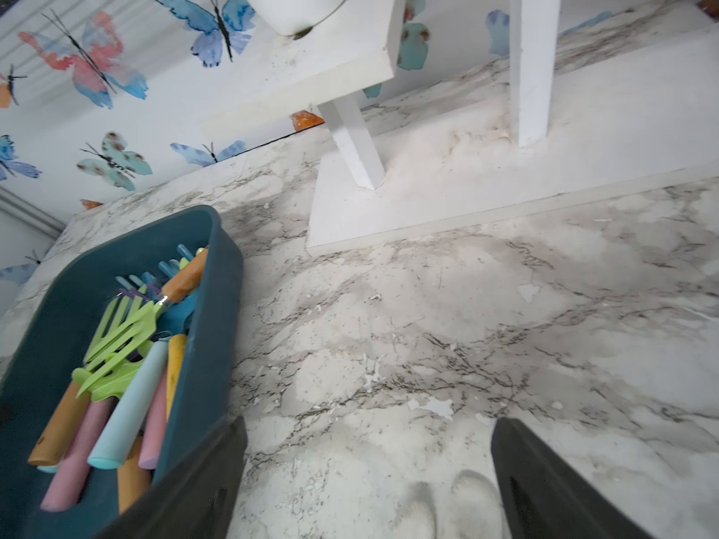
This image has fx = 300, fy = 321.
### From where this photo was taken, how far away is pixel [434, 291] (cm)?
From where the picture was taken, pixel [434, 291] is about 26.3 centimetres away.

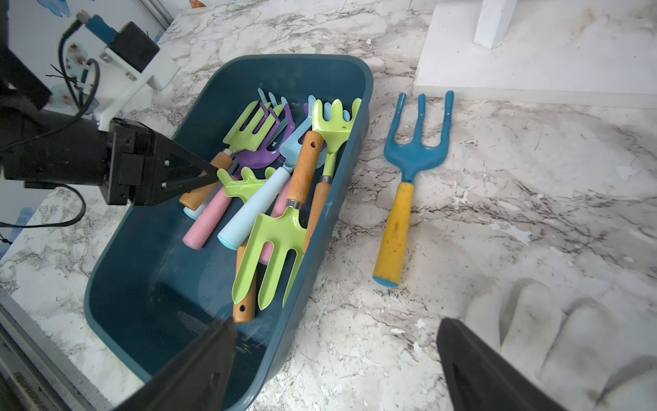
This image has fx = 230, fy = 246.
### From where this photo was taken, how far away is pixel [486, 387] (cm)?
From where the picture was taken, pixel [486, 387] is about 6.8 centimetres away.

